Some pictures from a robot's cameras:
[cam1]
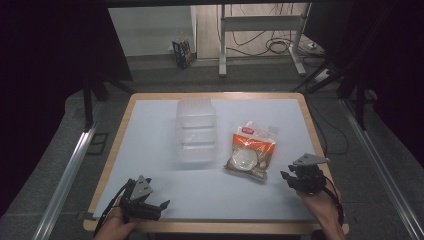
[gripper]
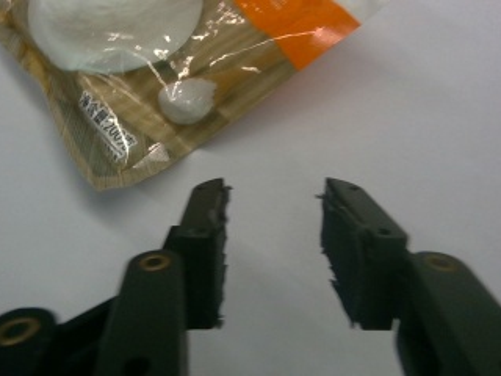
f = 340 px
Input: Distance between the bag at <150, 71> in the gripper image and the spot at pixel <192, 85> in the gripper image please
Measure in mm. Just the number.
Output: 20
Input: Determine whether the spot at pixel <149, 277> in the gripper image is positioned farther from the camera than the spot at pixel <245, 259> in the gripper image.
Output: no
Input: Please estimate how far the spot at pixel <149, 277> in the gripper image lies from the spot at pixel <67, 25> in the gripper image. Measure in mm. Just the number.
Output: 144
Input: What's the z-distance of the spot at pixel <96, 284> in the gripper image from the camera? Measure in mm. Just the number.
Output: 141
